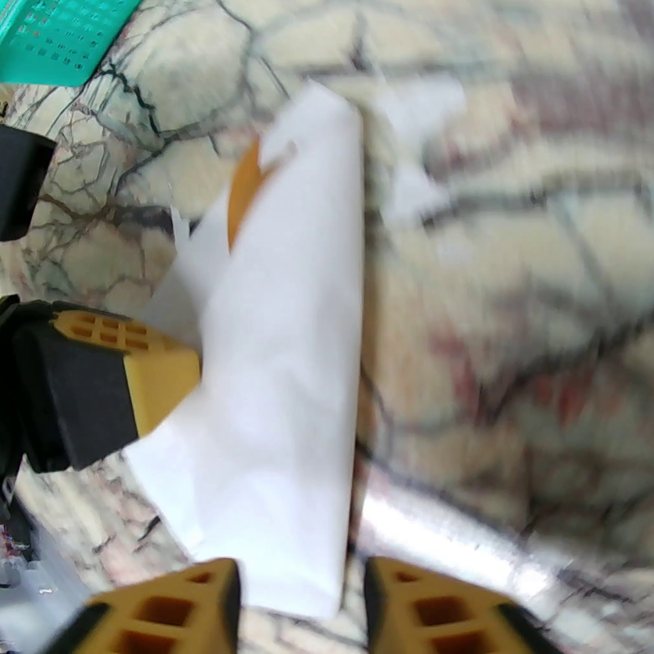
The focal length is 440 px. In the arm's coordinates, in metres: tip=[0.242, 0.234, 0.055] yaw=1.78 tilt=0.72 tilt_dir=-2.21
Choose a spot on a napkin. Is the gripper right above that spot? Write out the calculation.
Napkin: at (245, 471)
Spot straight below the gripper: (395, 477)
Error right in the image ≈ -0.064 m
Error up in the image ≈ -0.007 m
Image right, in the arm's axes = (cos(yaw), sin(yaw)) = (cos(1.78), sin(1.78)) = (-0.208, 0.978)
Image up, in the arm's axes = (-sin(yaw), cos(yaw)) = (-0.978, -0.208)
Move = error right · image right + error up · image up = -0.064 · (-0.208, 0.978) + (-0.007) · (-0.978, -0.208) = (0.020, -0.061) m
Target = tip + move = (0.242, 0.234) + (0.020, -0.061) = (0.262, 0.173) m
Distance to move = √(0.020² + (-0.061)²) = 0.064 m
Lined up (within 0.02 m)? 0.064 ≥ 0.02, so no
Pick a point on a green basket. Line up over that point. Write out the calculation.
Green basket: at (35, 38)
Spot straight below the gripper: (395, 477)
Error right in the image ≈ -0.220 m
Error up in the image ≈ 0.260 m
Image right, in the arm's axes = (cos(yaw), sin(yaw)) = (cos(1.78), sin(1.78)) = (-0.208, 0.978)
Image up, in the arm's axes = (-sin(yaw), cos(yaw)) = (-0.978, -0.208)
Move = error right · image right + error up · image up = -0.220 · (-0.208, 0.978) + 0.260 · (-0.978, -0.208) = (-0.209, -0.269) m
Target = tip + move = (0.242, 0.234) + (-0.209, -0.269) = (0.033, -0.035) m
Distance to move = √((-0.209)² + (-0.269)²) = 0.341 m
Lined up before the move (within 0.02 m)? 0.341 ≥ 0.02, so no
